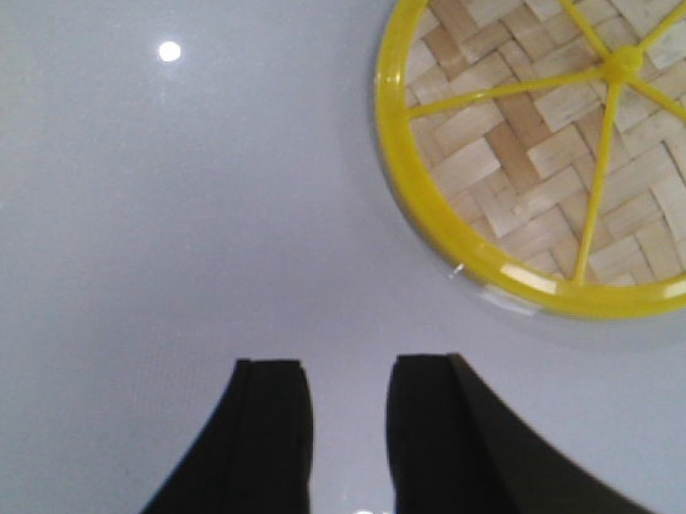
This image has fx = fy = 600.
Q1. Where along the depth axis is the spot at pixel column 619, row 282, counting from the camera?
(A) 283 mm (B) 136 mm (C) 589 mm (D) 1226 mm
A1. A

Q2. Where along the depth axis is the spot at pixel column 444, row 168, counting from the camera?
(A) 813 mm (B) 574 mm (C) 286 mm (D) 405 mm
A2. C

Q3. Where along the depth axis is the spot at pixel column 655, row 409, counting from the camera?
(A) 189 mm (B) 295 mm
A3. B

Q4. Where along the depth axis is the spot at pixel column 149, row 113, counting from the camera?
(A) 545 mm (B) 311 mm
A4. B

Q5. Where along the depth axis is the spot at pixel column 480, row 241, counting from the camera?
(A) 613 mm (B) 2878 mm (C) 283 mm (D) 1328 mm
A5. C

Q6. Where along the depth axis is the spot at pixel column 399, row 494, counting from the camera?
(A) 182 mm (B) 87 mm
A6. B

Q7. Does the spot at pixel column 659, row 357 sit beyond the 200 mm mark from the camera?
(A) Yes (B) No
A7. A

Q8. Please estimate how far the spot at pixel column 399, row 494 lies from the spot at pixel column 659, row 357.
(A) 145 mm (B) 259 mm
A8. B

